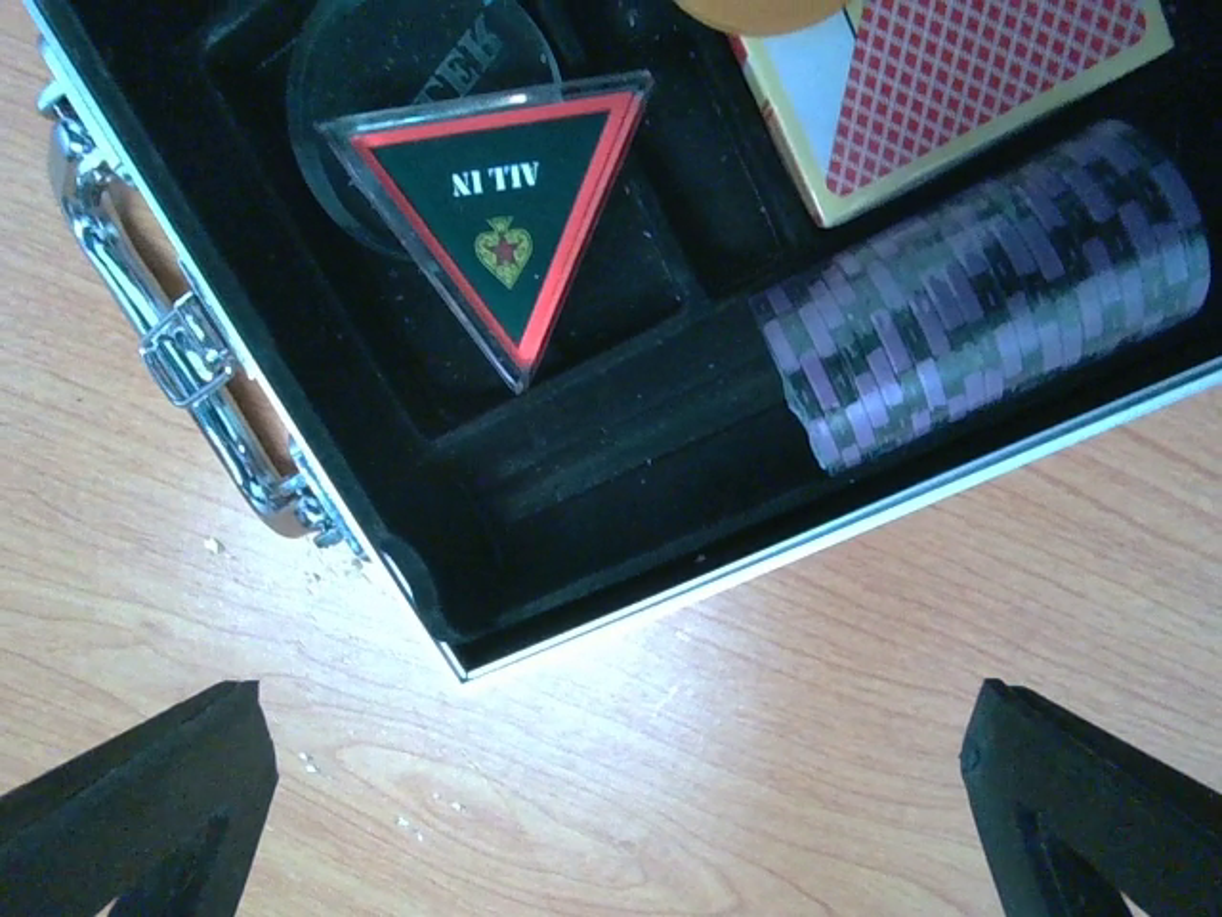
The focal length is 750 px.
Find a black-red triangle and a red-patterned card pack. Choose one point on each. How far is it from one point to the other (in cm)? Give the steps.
Black-red triangle: pixel (493, 201), depth ≈ 15.8 cm
Red-patterned card pack: pixel (955, 79), depth ≈ 13.4 cm
Gap across the image ≈ 8.8 cm
Depth gap = 15.8 - 13.4 = 2.4 cm
Straight-line distance = sqrt(gap across the image^2 + depth gap^2) = sqrt(8.8^2 + 2.4^2) = 9.1 cm
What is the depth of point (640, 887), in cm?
22.8
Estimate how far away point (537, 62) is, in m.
0.155
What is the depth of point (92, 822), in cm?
6.4
